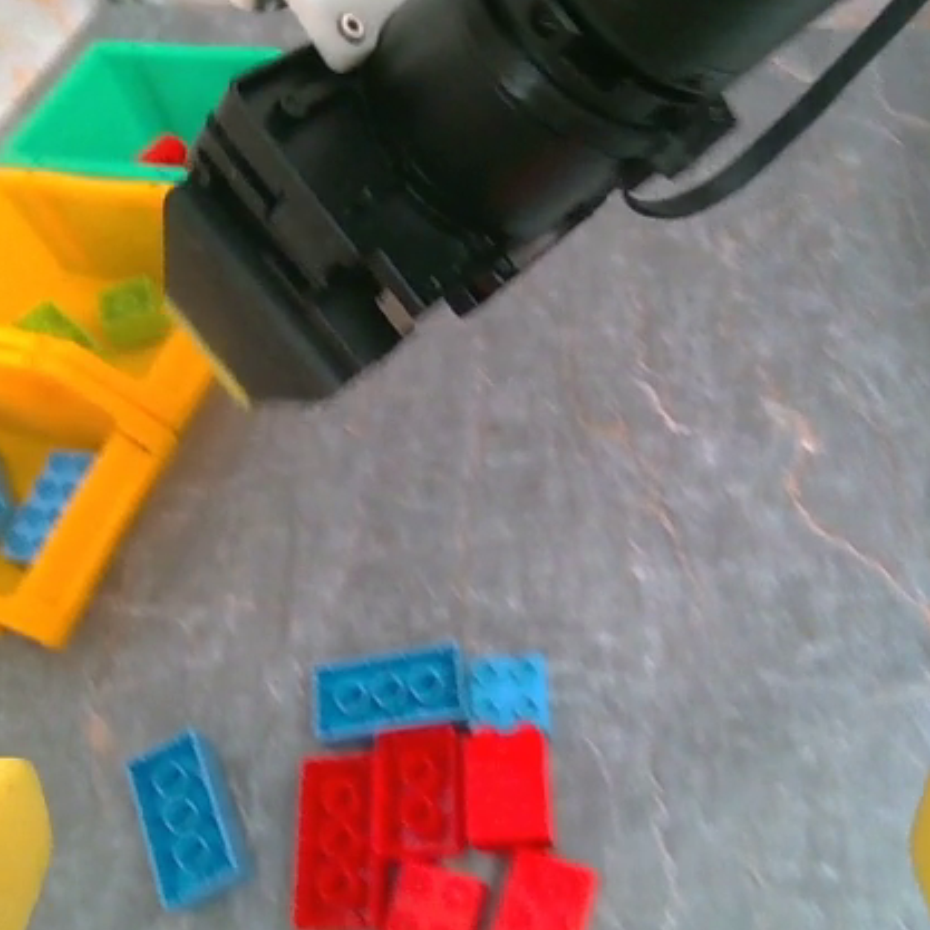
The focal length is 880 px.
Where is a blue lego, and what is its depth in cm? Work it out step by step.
Position in the image: (197, 848)
Endpoints: (169, 742), (209, 897)
Apparent span = √((209 - 169)² + (897 - 742)²) = 160 px
Real span ≈ 6.6 cm
Depth = focal length × real span / apparent span = 880 × 6.6 / 160 = 36.3 cm
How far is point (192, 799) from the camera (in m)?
0.36
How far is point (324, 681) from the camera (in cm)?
37.6
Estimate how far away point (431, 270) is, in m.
0.19
